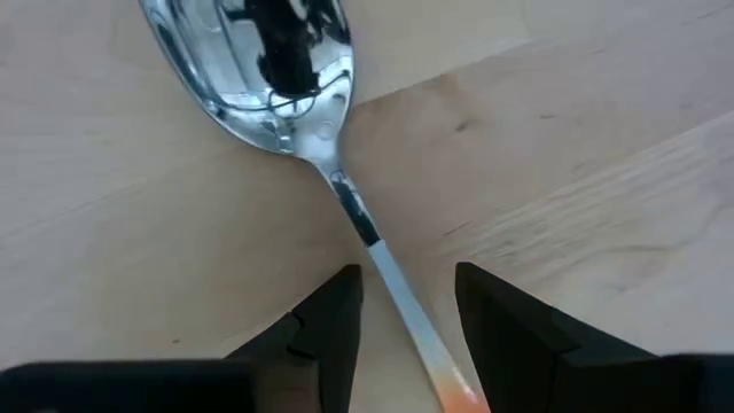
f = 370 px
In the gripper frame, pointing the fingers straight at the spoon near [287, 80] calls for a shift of 3.3 cm left and 5.4 cm up.
